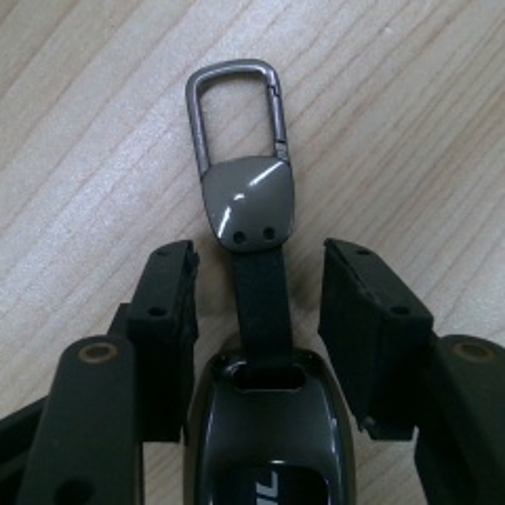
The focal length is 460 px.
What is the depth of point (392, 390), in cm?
7.4
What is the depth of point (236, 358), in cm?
10.6
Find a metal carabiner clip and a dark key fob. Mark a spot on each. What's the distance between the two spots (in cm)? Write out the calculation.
Metal carabiner clip: at (247, 186), depth ≈ 10.1 cm
Dark key fob: at (270, 447), depth ≈ 10.2 cm
Offset across the image ≈ 5.8 cm
Depth offset = 10.2 - 10.1 = 0.1 cm
Distance = √(offset across the image² + depth offset²) = √(5.8² + 0.1²) = 5.8 cm
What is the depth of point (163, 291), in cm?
7.8
